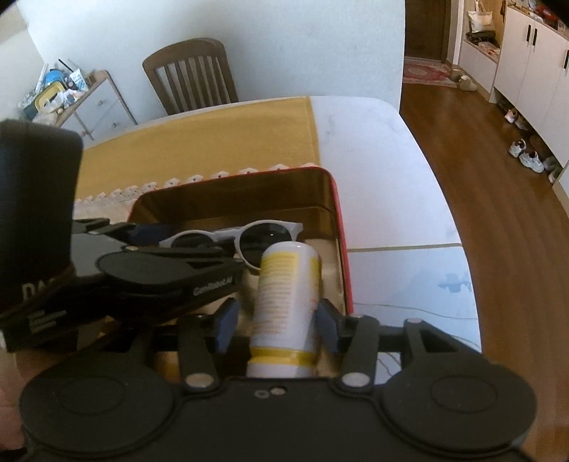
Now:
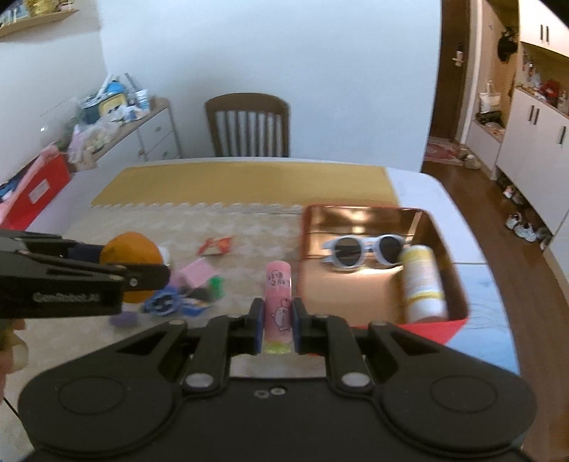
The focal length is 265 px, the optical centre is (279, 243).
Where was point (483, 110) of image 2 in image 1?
[474, 30]
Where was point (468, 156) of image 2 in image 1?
[462, 77]
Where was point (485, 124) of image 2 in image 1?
[478, 43]
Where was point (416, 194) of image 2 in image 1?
[352, 131]
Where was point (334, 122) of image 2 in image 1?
[287, 51]
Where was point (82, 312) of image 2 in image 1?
on the gripper
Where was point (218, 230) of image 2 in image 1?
hidden
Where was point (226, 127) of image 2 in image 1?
[170, 81]
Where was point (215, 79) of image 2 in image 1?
[147, 36]
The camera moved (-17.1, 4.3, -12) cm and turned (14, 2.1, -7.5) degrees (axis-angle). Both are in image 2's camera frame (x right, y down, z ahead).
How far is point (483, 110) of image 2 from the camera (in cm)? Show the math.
In image 1: (474, 30)
Lens distortion: too large to triangulate
Depth: about 187.3 cm
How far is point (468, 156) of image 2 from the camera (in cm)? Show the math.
In image 1: (462, 77)
Lens distortion: too large to triangulate
Depth: about 201.8 cm
